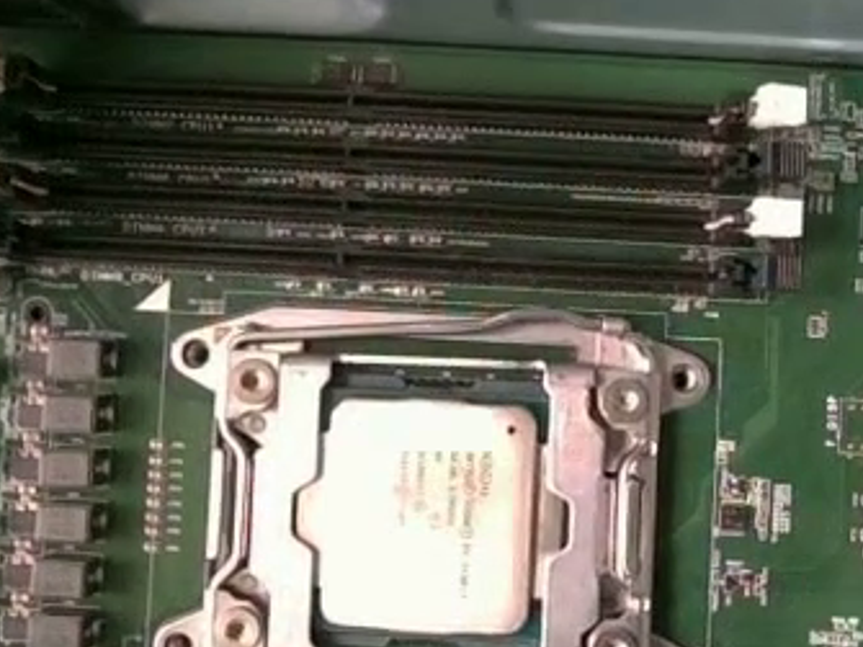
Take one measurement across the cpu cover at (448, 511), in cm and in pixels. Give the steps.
True span ≈ 8.3 cm
Opposite edges: (212, 500), (654, 522)
Span in pixels = √((654 - 212)² + (522 - 500)²) = 443 px
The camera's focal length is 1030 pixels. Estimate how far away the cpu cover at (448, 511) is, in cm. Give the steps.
Distance from the camera = focal length · true span / span in pixels = 1030 · 8.3 / 443 = 19.3 cm
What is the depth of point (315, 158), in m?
0.195
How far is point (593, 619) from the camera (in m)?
0.187
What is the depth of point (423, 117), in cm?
19.6
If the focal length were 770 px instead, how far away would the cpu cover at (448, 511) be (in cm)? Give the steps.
Distance from the camera = focal length · true span / span in pixels = 770 · 8.3 / 443 = 14.4 cm
